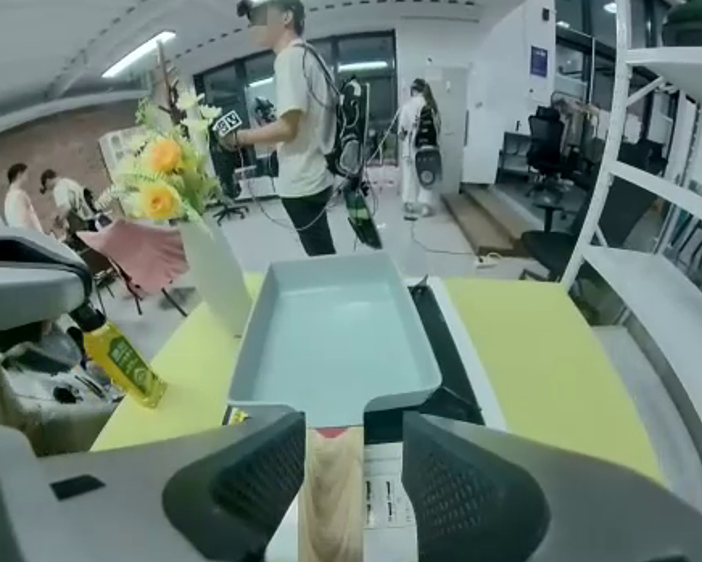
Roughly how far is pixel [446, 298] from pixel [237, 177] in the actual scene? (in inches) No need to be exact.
About 157 inches.
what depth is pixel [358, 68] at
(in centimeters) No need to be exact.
Looks like 292 centimeters.
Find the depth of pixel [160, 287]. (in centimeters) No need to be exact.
It's roughly 150 centimeters from the lens.
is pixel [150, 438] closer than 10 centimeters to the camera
No.
